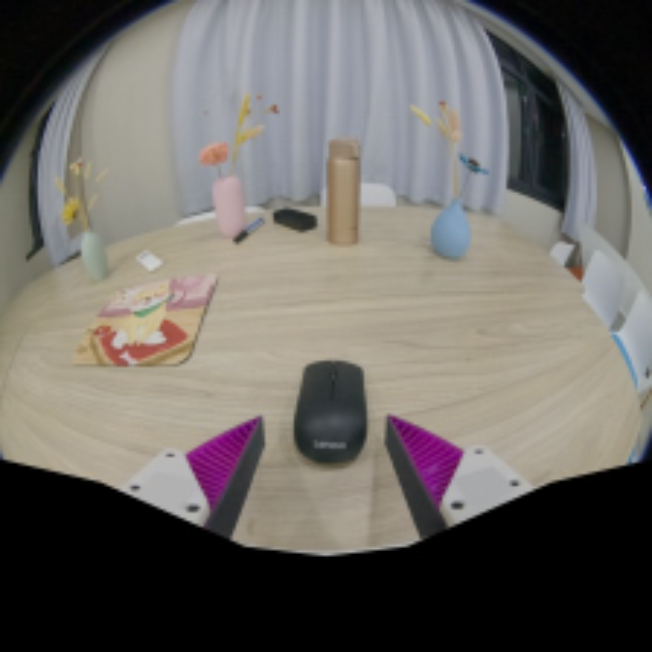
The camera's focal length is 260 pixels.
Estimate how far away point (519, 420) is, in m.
0.199
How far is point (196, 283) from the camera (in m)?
0.389
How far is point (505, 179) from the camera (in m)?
0.973
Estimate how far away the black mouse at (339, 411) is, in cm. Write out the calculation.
Actual span ≈ 5.2 cm
Edge pixels: (298, 411), (365, 411)
Apparent span = 365 - 298 = 67 px
Distance = focal length × actual span / apparent span = 260 × 5.2 / 67 = 20.2 cm
